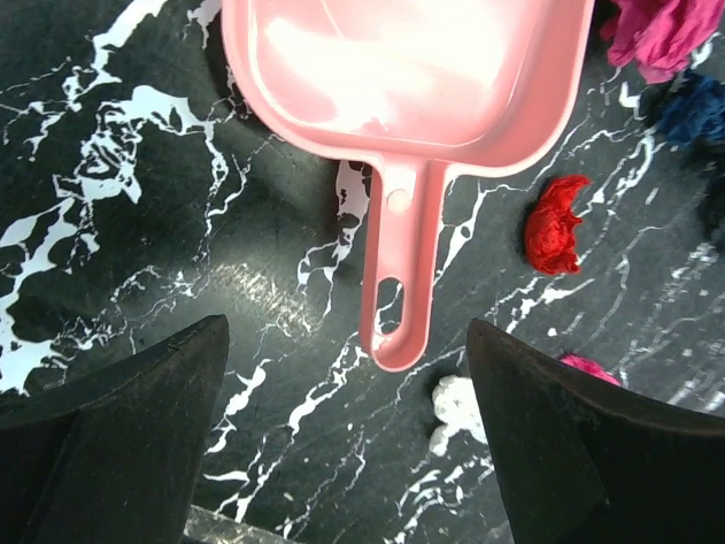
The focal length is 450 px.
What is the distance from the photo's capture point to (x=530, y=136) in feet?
0.620

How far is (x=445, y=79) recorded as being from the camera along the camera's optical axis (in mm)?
191

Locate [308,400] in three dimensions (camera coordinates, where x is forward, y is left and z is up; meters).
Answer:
(0.230, 0.028, -0.066)

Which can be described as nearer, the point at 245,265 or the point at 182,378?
the point at 182,378

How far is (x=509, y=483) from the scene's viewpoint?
0.112 m

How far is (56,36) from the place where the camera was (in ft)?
0.468

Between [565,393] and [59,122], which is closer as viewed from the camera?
[565,393]

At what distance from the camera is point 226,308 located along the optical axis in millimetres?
197

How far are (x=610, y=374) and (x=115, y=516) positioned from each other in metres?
0.314

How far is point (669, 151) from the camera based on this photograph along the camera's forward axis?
25.1 cm

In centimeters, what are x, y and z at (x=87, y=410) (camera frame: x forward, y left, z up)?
(7.2, 4.5, -2.3)

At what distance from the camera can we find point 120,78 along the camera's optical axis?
0.153 meters

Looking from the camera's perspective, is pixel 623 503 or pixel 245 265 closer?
pixel 623 503

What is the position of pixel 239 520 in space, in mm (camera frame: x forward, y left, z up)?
(245, 68, -138)

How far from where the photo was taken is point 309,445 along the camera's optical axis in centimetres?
24.2

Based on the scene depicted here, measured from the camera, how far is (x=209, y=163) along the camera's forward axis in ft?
0.567

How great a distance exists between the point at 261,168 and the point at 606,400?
14.5 centimetres

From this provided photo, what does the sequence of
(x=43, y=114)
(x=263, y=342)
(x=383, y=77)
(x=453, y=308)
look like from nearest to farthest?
(x=43, y=114)
(x=383, y=77)
(x=263, y=342)
(x=453, y=308)

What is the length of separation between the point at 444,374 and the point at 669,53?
7.13 inches

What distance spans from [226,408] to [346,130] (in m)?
0.141

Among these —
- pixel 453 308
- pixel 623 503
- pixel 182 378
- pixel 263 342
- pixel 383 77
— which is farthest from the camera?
pixel 453 308

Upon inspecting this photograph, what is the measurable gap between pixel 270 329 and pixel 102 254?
0.076 metres

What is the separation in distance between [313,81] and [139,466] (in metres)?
0.144
